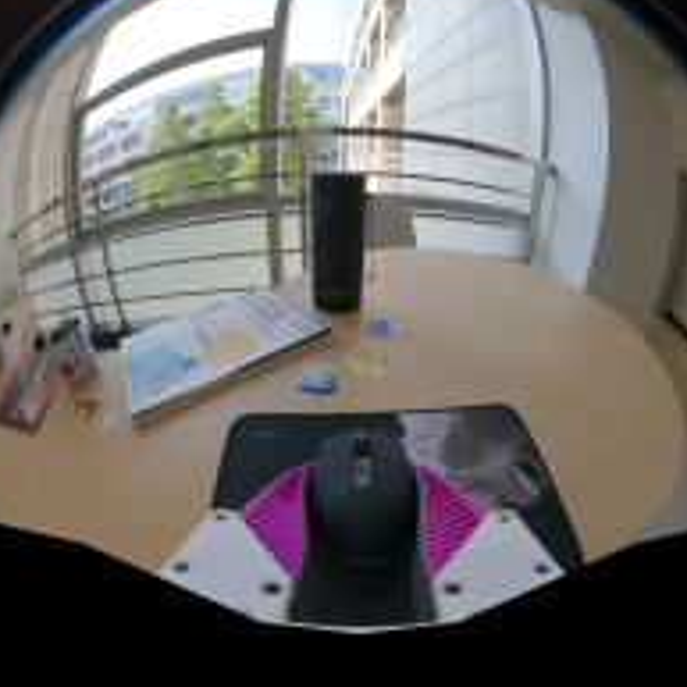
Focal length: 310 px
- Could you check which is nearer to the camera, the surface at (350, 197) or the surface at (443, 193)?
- The surface at (350, 197) is closer.
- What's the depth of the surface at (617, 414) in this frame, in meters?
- Somewhere near 0.28 m.
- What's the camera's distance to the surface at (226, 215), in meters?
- Close to 1.49 m.
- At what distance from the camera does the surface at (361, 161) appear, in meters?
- About 1.43 m.
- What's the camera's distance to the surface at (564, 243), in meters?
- Roughly 1.33 m.
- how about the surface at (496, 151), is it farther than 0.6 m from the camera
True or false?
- true
